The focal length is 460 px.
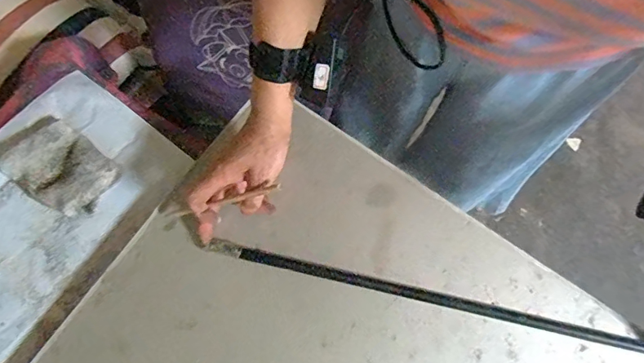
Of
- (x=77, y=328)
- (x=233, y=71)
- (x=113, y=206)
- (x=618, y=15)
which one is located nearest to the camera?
(x=618, y=15)

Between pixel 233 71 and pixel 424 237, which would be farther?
pixel 233 71

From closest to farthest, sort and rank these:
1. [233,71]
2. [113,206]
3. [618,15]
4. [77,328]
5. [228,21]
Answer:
[618,15] < [77,328] < [113,206] < [228,21] < [233,71]

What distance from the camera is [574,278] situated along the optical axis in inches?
52.62

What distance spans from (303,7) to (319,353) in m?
0.38

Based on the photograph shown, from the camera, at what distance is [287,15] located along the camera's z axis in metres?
0.43

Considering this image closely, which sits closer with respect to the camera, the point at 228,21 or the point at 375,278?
the point at 375,278

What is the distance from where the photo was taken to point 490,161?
0.70m

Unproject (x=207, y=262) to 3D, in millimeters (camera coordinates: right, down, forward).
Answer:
(-137, 97, 549)

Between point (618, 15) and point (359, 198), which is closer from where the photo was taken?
point (618, 15)

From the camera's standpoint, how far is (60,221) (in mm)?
589

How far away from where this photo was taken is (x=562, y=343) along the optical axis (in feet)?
1.79

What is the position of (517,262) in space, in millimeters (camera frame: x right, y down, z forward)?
(242, 100, 574)

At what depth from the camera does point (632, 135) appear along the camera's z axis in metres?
1.43

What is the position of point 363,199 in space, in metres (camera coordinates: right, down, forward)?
(0.052, 0.022, 0.577)

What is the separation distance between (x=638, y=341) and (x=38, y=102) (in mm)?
824

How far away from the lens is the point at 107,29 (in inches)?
36.35

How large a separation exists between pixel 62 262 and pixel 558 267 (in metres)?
1.28

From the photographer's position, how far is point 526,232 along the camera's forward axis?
53.72 inches

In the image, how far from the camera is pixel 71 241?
582 mm

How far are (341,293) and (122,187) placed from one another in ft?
1.03

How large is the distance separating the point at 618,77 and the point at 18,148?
2.331 feet

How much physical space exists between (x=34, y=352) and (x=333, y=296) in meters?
0.35
